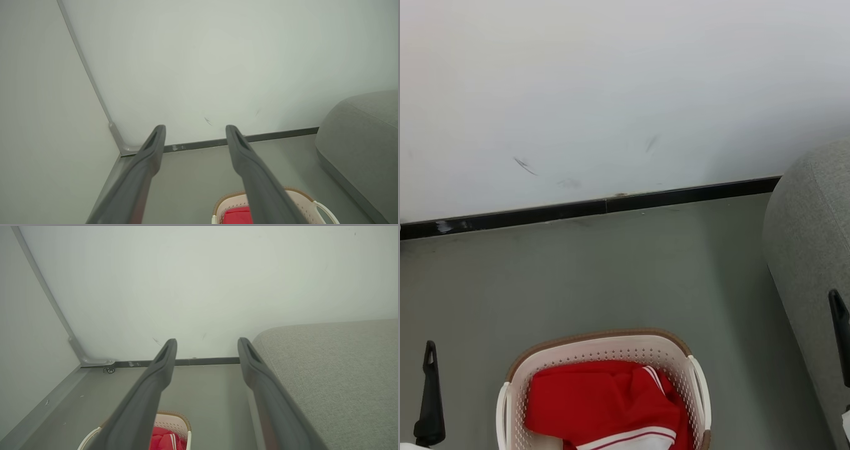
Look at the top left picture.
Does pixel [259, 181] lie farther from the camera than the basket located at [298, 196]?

No.

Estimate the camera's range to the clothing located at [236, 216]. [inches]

About 18.1 in.

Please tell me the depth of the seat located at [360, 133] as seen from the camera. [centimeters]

About 45.0 cm.

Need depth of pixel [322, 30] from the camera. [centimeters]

About 63.0 cm.

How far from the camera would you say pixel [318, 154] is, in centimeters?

About 65.3 cm.

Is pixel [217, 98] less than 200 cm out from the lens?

Yes.

